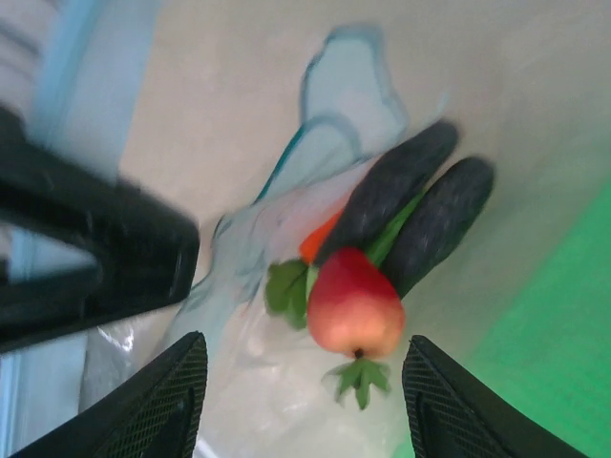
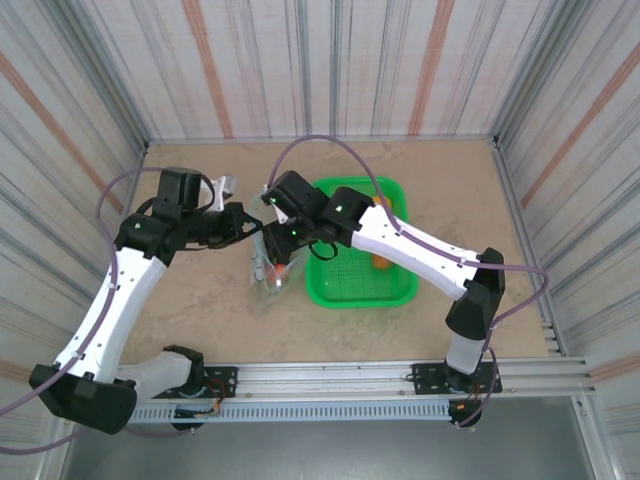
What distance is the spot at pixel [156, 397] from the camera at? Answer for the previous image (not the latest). around 7.3 centimetres
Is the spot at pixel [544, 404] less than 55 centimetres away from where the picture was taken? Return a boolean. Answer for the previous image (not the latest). true
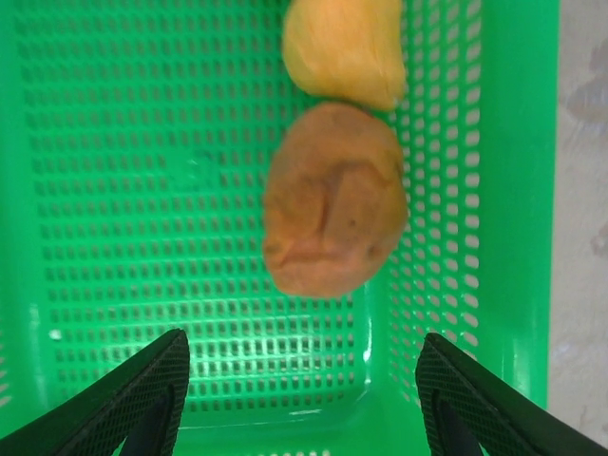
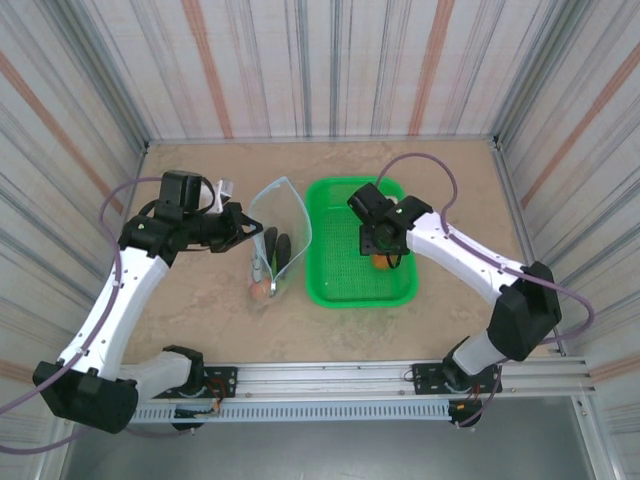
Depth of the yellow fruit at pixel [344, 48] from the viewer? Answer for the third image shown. around 15.2 centimetres
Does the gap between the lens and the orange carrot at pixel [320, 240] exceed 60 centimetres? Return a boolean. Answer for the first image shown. false
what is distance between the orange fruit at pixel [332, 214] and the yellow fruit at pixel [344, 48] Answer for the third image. around 6.8 centimetres
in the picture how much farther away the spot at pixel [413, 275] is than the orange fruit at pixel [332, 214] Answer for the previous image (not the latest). around 2.7 centimetres
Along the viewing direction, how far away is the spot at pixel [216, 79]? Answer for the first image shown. around 38.8 centimetres
